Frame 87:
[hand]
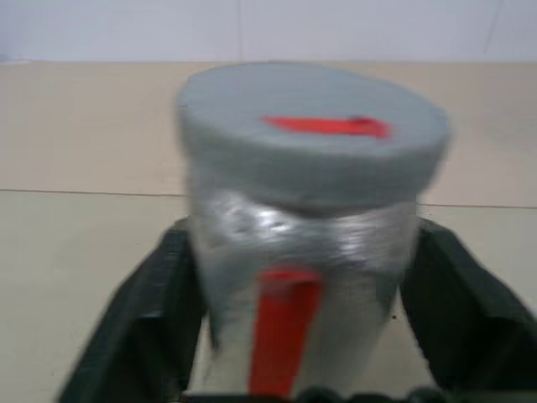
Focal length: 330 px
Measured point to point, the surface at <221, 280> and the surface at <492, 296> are 5 centimeters apart.
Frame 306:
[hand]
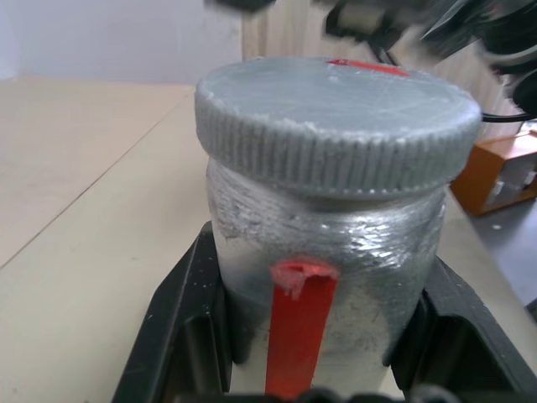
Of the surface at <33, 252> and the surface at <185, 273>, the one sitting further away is the surface at <33, 252>.
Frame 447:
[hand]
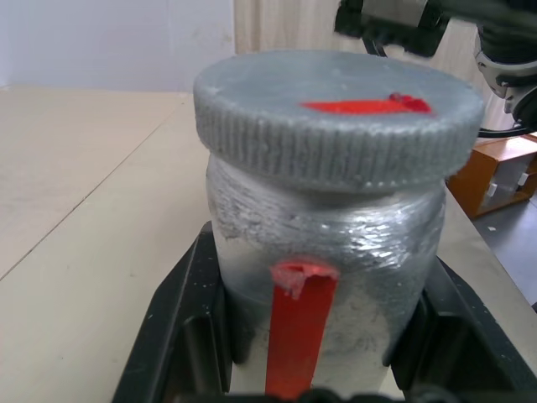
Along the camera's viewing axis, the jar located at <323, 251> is 5 centimeters out.
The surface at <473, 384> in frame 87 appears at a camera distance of 6 centimeters.
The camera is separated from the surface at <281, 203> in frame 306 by 5 centimeters.
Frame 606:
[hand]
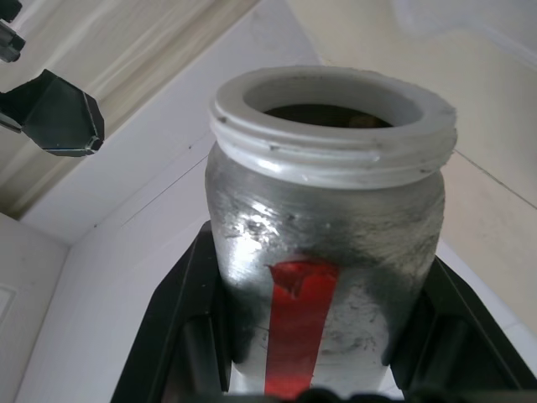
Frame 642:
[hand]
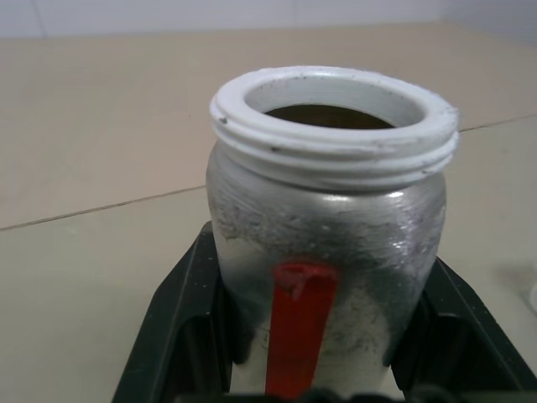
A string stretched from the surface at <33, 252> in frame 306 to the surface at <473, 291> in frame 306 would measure 27 centimeters.
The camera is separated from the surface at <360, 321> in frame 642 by 6 centimeters.
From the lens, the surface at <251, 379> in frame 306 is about 7 centimeters away.
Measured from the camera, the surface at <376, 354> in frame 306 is 6 centimeters away.
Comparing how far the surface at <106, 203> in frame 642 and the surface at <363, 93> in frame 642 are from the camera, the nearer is the surface at <363, 93> in frame 642.
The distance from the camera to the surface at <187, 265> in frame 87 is 7 centimeters.
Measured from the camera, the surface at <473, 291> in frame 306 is 7 centimeters away.
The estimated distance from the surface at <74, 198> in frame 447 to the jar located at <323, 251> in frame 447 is 31 centimeters.
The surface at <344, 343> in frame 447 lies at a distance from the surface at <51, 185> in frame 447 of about 35 centimeters.
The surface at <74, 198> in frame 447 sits 30 centimeters from the camera.
